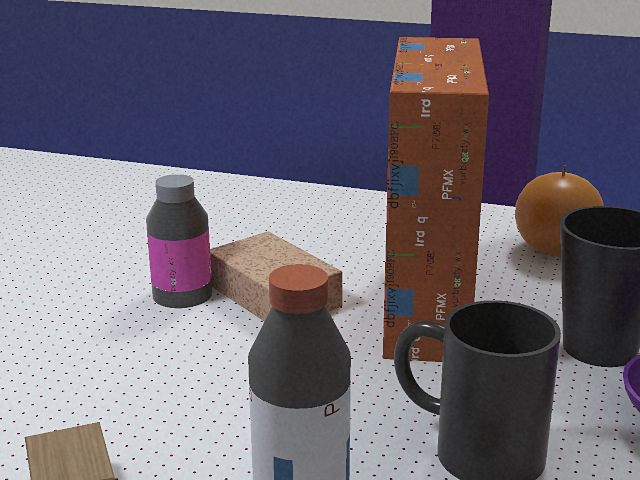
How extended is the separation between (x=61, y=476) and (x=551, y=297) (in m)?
0.429

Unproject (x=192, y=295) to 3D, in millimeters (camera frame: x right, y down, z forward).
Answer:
(-103, 45, 770)

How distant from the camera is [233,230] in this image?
914 millimetres

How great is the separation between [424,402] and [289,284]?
173 millimetres

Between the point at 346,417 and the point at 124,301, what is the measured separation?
33.1 centimetres

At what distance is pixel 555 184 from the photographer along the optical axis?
2.722 feet

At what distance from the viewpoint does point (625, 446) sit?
0.601m

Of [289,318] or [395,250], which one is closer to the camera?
[289,318]

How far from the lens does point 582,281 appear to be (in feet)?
2.176

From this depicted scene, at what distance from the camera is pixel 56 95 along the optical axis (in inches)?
145.37

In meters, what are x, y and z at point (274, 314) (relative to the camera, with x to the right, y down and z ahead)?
(-0.023, 0.038, 0.484)

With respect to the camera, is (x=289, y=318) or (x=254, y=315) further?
(x=254, y=315)

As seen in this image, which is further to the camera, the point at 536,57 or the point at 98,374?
the point at 536,57

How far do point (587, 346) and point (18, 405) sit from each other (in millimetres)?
399

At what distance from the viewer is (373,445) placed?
0.603 meters

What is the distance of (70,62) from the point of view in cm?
417.9

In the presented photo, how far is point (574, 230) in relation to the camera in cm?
70.1
